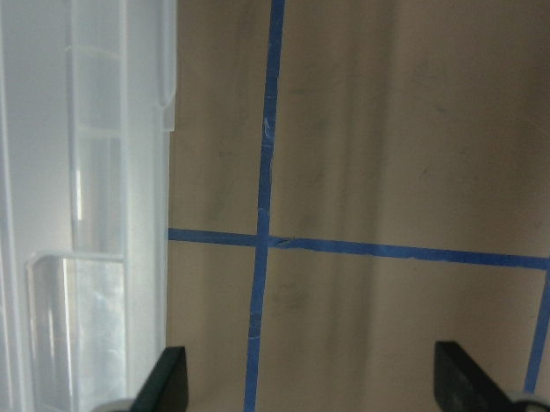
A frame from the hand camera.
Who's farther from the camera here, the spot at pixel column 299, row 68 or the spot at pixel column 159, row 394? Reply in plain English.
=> My answer is the spot at pixel column 299, row 68.
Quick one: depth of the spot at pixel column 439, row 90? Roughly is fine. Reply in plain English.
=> Roughly 0.31 m from the viewpoint.
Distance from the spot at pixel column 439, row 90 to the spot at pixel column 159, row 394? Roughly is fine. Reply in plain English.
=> Close to 0.29 m.
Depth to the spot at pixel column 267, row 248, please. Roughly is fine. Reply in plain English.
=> 0.33 m, roughly.
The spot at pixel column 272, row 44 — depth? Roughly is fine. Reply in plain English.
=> Looks like 0.31 m.
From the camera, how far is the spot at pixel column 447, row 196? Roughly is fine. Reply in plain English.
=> The spot at pixel column 447, row 196 sits about 0.32 m away.
